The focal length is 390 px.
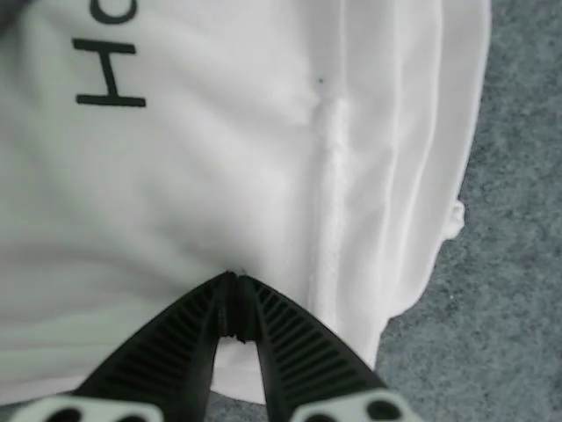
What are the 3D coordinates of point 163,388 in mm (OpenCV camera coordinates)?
(-26, 37, 83)

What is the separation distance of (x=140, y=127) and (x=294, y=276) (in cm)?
7.0

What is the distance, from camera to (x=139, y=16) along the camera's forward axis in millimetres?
119

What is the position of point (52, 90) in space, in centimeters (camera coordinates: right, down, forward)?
(-7.2, -3.7, 12.2)

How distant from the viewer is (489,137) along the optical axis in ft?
0.447

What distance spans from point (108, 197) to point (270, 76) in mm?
64

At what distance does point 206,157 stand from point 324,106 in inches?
1.61

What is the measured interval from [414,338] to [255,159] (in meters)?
0.087

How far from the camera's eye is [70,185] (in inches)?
4.91

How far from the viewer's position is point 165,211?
128 mm

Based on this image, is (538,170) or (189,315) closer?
(189,315)

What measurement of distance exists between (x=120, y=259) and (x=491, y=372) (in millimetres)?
137

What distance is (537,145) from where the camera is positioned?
5.36 inches

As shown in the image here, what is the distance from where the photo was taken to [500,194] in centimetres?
13.8

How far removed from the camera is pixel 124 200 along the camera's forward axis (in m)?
0.126

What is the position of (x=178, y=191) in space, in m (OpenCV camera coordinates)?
(-0.035, -0.006, 0.127)

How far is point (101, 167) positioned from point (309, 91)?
0.070m

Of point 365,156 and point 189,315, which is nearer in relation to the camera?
point 189,315

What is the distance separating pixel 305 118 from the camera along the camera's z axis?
12.7 cm

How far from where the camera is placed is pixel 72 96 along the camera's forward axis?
0.122 meters
